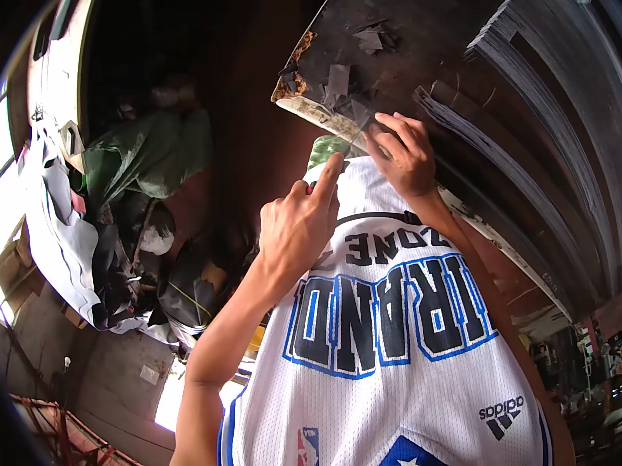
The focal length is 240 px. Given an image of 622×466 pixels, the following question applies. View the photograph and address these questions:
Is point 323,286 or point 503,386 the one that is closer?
point 503,386

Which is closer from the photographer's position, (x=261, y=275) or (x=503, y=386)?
(x=503, y=386)

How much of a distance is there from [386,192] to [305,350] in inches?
11.95

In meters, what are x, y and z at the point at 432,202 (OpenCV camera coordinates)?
(0.178, -0.046, 0.319)

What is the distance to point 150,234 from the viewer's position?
1789 millimetres

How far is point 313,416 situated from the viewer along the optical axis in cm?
13.8

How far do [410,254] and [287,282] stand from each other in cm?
13.5

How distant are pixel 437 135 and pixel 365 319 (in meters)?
0.296

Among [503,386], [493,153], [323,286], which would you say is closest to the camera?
[503,386]

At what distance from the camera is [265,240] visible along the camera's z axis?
0.261 meters

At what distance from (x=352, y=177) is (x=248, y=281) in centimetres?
28.8

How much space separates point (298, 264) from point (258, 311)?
0.242ft

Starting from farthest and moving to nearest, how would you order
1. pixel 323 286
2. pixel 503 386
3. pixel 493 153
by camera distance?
pixel 493 153 > pixel 323 286 > pixel 503 386

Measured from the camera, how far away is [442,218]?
31.0cm

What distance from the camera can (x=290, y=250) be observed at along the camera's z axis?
0.801 ft

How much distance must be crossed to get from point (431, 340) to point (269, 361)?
5.63 inches

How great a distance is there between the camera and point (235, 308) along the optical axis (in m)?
0.261

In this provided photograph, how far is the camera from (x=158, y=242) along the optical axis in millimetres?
1851

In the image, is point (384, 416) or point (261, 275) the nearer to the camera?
point (384, 416)

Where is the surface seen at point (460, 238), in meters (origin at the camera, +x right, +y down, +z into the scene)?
(0.217, 0.009, 0.299)

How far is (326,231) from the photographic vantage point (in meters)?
0.260

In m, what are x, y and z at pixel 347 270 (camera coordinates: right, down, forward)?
(0.039, 0.040, 0.255)

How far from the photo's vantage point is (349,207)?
39.0 centimetres
